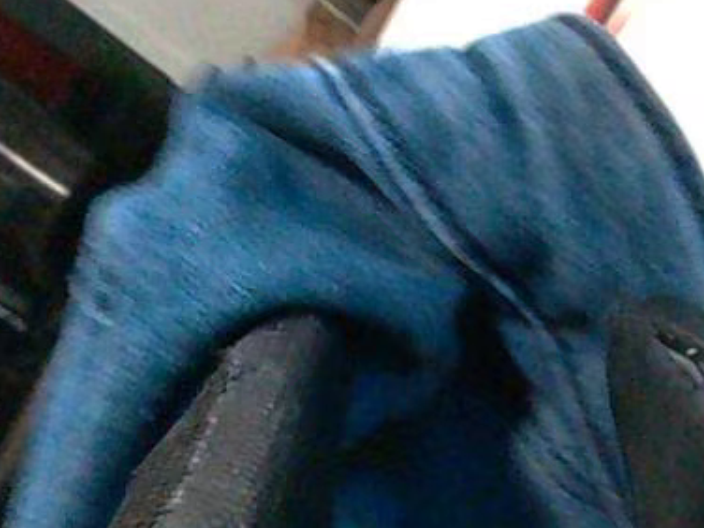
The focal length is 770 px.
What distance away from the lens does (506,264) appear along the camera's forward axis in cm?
10.6

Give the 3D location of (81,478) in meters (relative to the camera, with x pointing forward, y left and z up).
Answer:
(0.094, 0.033, -0.026)

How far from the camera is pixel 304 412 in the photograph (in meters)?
0.074

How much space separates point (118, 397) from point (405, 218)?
4.3 cm

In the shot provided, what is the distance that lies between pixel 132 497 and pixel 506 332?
6.1cm

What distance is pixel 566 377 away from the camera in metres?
0.110

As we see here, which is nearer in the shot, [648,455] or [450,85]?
[648,455]

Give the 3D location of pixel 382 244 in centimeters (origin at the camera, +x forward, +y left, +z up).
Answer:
(10.4, -0.4, 0.3)

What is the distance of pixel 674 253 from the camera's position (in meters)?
0.107

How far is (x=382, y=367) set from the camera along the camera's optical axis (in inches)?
4.06

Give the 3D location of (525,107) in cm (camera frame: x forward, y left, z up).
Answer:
(10.6, -2.5, 2.2)

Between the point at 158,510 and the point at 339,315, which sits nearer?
the point at 158,510

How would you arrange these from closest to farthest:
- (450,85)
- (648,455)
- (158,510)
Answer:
(158,510), (648,455), (450,85)

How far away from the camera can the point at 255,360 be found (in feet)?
0.274

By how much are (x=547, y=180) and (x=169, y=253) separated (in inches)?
2.05

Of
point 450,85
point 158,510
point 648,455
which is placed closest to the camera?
point 158,510

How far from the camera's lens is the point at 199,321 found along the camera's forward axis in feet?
0.300

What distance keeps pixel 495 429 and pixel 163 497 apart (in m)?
0.065

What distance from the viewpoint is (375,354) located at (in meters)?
0.102

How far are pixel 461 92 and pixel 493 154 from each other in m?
0.010

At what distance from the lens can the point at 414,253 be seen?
0.104 metres

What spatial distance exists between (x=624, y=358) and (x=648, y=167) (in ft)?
0.095

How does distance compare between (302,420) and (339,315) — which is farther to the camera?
(339,315)
